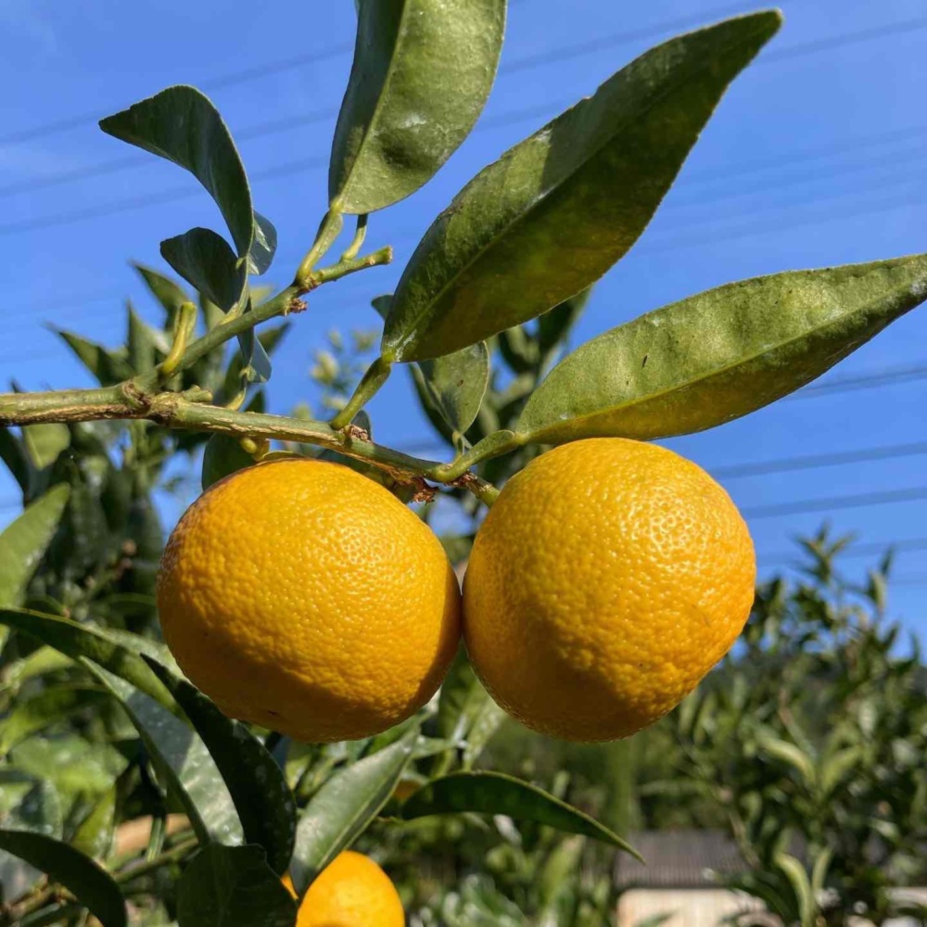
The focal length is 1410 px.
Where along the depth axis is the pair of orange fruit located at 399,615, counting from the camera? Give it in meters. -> around 0.312 metres
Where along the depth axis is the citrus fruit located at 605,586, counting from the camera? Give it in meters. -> around 0.303 metres
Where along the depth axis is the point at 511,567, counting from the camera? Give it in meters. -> around 0.310 metres
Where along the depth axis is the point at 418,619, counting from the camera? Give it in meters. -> around 0.317 metres
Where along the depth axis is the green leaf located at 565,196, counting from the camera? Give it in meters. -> around 0.285 metres
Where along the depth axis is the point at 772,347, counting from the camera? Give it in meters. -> around 0.307 metres
